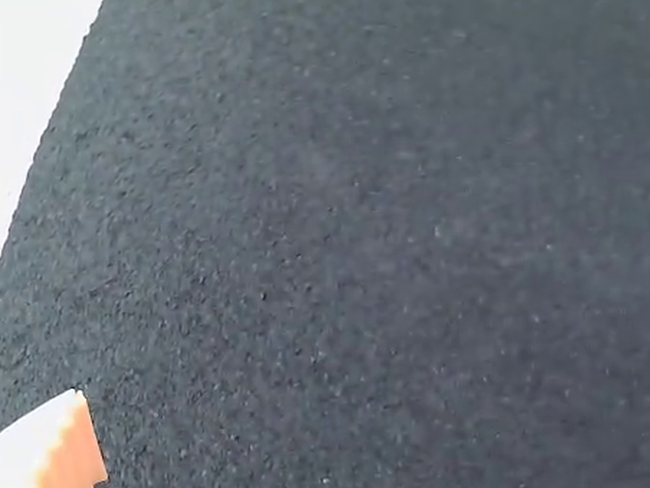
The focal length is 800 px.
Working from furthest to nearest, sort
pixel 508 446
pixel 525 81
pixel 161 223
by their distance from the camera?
pixel 525 81 → pixel 161 223 → pixel 508 446

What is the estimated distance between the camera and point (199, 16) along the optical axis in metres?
0.358

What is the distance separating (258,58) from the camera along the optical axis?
1.113 feet

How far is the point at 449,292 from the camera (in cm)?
27.2

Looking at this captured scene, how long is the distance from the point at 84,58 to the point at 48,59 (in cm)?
2.9

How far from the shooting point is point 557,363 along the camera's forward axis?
0.838ft

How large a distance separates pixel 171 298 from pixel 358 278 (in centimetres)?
6.6

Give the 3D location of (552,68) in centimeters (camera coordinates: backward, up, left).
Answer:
(-33.3, 7.9, -9.9)

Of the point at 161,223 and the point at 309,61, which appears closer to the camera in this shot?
the point at 161,223

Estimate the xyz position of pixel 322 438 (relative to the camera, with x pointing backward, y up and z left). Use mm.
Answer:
(-244, -61, 1)

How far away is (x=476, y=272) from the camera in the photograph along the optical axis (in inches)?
10.85

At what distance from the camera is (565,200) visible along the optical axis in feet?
0.959

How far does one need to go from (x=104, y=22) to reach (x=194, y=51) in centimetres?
5.8

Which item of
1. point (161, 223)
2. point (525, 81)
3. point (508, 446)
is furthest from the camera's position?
point (525, 81)

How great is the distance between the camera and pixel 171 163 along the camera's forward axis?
308mm

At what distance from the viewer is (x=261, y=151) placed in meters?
0.309

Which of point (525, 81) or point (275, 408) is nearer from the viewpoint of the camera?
point (275, 408)

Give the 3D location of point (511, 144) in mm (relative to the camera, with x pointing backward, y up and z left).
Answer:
(-308, 40, -73)

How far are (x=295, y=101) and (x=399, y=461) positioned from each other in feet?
0.512

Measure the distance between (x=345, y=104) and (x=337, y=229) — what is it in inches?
2.46

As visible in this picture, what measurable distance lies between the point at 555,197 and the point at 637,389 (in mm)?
82

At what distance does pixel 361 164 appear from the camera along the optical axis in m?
0.304

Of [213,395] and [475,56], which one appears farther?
[475,56]
